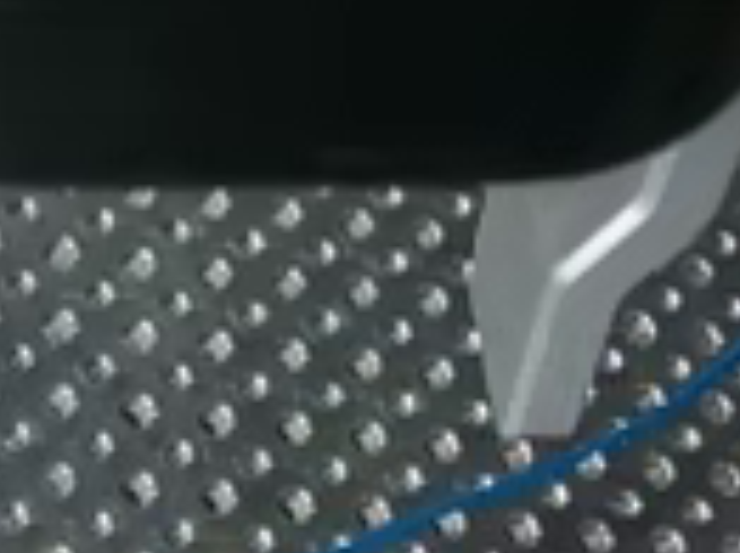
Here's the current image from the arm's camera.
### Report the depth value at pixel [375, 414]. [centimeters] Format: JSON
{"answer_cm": 43.4}

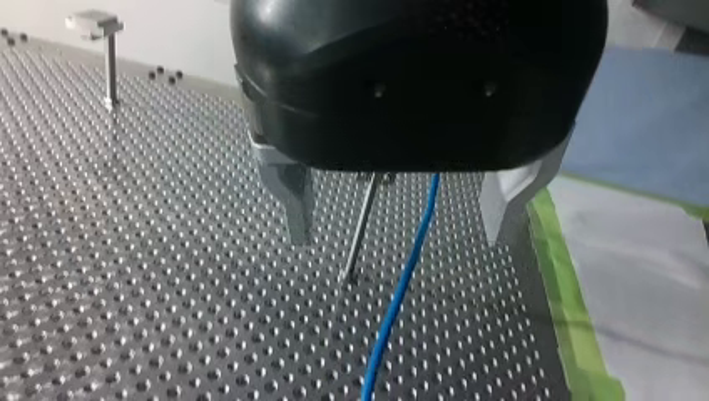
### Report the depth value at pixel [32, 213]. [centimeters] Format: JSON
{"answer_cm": 44.7}

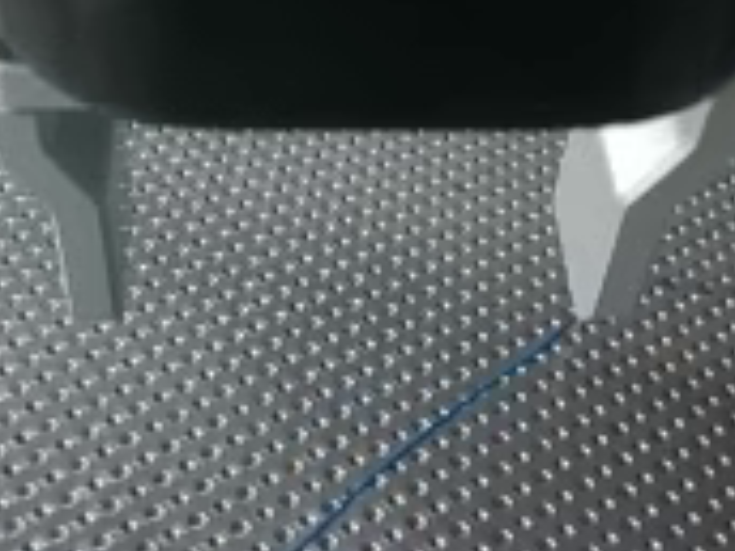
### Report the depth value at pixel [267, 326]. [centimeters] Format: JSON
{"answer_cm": 69.1}

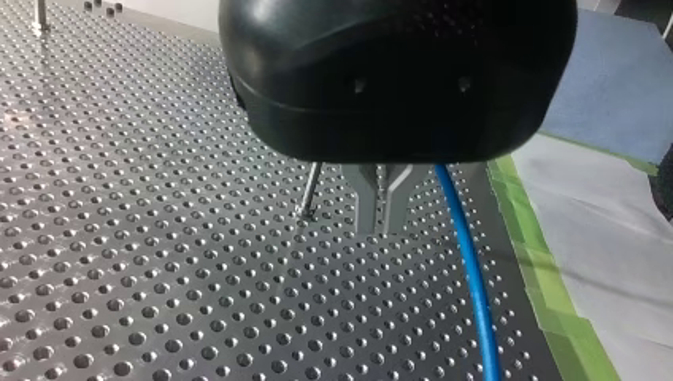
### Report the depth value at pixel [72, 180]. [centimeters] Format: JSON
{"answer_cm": 36.2}

